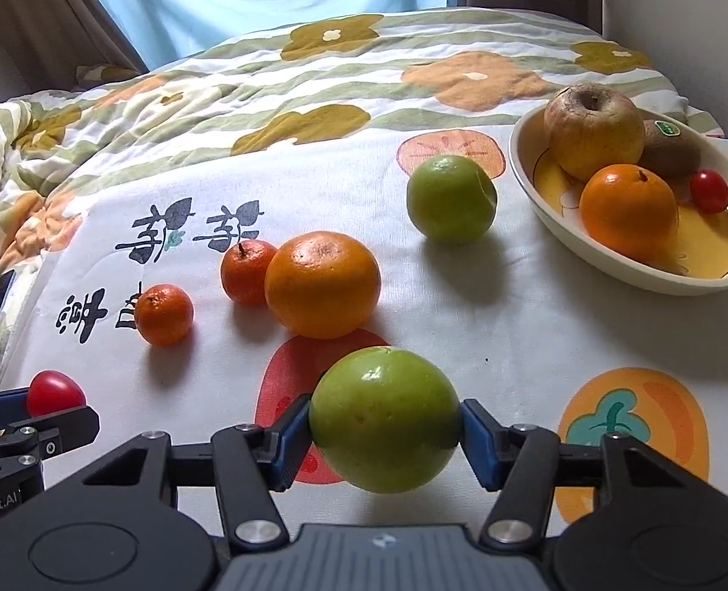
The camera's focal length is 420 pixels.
Comparing the spot at 242,304 with the spot at 682,117, the nearer to the camera is the spot at 242,304.
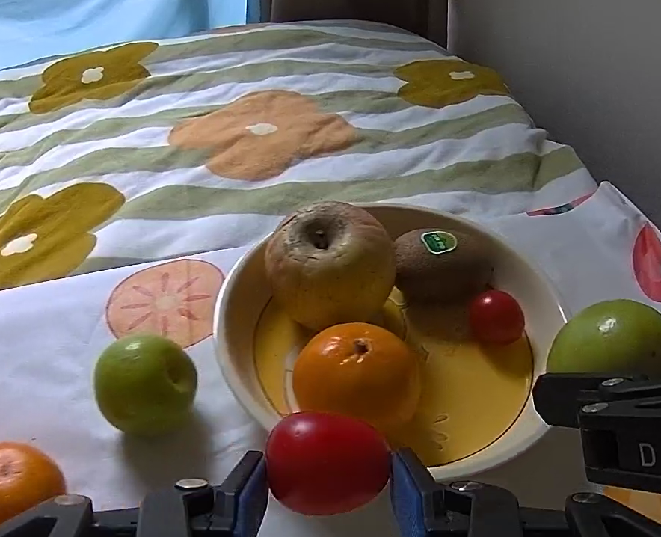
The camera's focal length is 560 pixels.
Comparing the spot at 173,462 with the spot at 591,146, the nearer to the camera is the spot at 173,462.
